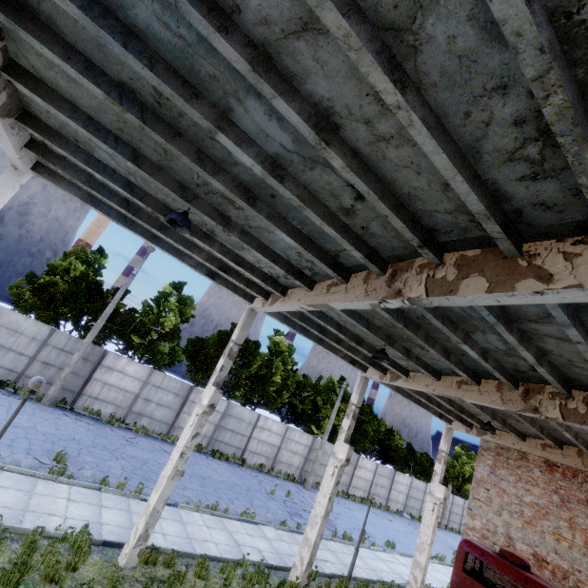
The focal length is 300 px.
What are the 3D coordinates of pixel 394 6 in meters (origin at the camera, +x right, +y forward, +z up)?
(0.81, 2.43, 2.32)

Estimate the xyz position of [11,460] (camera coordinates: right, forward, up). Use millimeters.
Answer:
(-9493, 10383, -5612)

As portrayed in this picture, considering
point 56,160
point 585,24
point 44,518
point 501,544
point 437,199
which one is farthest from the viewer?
point 501,544

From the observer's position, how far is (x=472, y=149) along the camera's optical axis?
322 cm

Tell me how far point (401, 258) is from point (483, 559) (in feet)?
37.2

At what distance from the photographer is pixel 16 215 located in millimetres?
66971

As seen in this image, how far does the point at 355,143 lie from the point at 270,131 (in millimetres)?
1207

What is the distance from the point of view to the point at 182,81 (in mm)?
3936

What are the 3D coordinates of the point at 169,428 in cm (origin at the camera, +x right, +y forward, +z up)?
(-847, 2095, -918)

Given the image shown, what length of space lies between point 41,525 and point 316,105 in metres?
11.7

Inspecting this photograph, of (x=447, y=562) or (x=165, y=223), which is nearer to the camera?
(x=165, y=223)

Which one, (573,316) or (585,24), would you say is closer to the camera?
(585,24)

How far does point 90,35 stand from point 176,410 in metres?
21.5

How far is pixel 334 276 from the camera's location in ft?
21.4

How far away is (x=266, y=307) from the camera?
30.8 ft

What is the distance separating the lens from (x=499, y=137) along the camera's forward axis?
2.97 metres

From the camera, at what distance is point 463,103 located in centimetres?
284

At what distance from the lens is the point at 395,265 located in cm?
570

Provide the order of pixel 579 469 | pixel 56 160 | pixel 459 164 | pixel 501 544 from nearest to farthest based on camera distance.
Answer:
pixel 459 164 < pixel 56 160 < pixel 579 469 < pixel 501 544

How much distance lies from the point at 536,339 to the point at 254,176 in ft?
21.3

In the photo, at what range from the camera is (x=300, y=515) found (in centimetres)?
1773

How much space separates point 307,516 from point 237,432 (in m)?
7.77

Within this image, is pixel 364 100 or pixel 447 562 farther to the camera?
pixel 447 562
